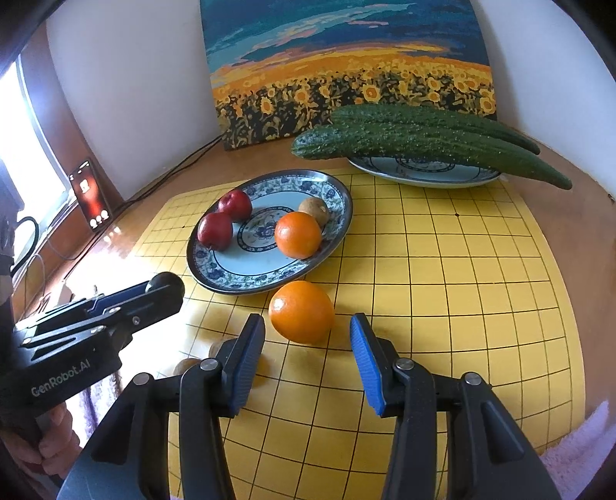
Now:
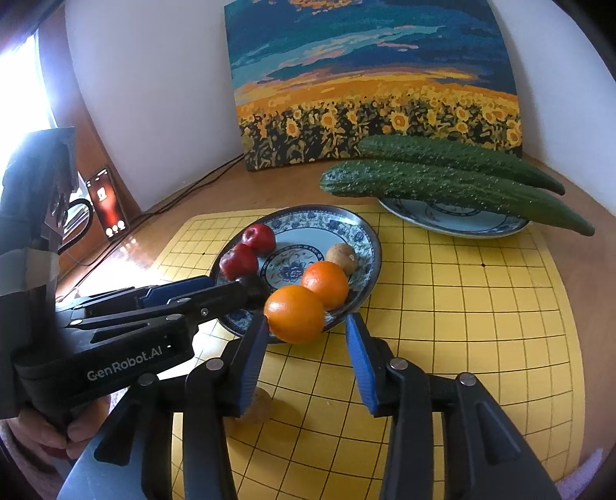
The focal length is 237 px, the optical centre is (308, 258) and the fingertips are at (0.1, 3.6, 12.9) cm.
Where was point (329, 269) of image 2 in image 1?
[301, 218]
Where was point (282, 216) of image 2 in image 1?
[256, 183]
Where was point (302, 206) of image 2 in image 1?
[275, 172]
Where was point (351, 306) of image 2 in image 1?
[324, 252]
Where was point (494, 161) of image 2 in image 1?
[464, 123]
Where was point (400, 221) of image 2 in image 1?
[372, 178]
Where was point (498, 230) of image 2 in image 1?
[469, 181]
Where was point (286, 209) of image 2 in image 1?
[260, 177]
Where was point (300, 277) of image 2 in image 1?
[274, 231]
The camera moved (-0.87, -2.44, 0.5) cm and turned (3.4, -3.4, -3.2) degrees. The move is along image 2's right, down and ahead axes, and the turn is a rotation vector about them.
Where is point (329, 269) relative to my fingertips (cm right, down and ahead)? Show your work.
Same point in image 1: (301, 218)
Lens distortion: small
Without the rotation = (301, 218) rotated by (-3.4, 3.4, 3.2) degrees = (317, 232)
Shift in y = 232 − 269 = -37 px
Pixels from centre = 232 − 258 = -26 px
Depth = (focal length × move down − pixels from centre × move ahead) ÷ shift = (237 × (-2.44) − (-26) × 0.5) ÷ (-37) = (-578.28 − (-13)) ÷ (-37) = -565.28 ÷ (-37) = 15.3 cm
Right of the camera = (x − centre x) × depth ÷ focal length = (329 − 308) × 15.3 ÷ 237 = 1.4 cm
Down from the camera = (y − centre y) × depth ÷ focal length = (269 − 258) × 15.3 ÷ 237 = 0.7 cm
From the fingertips = (right, down, depth) − fingertips = (1.4, 0.7, 15.3) − (0.1, 3.6, 12.9) = (1.3, -2.9, 2.4) cm
Between the fingers? no
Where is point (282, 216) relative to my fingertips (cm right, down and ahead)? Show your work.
Same point in image 1: (256, 183)
Lens distortion: too large to triangulate
Depth by eye ≈ 24.3 cm
Right of the camera = (x − centre x) × depth ÷ focal length = (282 − 308) × 24.3 ÷ 237 = -2.7 cm
Down from the camera = (y − centre y) × depth ÷ focal length = (216 − 258) × 24.3 ÷ 237 = -4.3 cm
From the fingertips = (right, down, depth) − fingertips = (-2.7, -4.3, 24.3) − (0.1, 3.6, 12.9) = (-2.8, -7.9, 11.4) cm
Between the fingers? no
